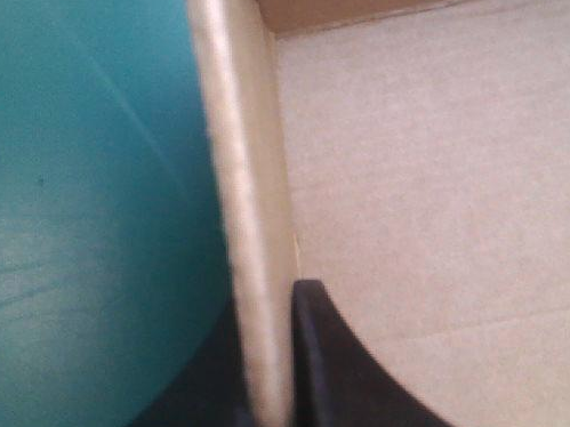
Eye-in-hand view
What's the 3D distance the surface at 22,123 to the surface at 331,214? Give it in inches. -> ~4.0in
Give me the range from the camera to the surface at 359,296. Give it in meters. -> ~0.166m
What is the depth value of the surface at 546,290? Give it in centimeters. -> ~16.7cm
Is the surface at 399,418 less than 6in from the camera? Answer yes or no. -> yes
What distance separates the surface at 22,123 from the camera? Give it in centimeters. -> ~17.8cm
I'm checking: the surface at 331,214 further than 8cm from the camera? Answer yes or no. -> yes
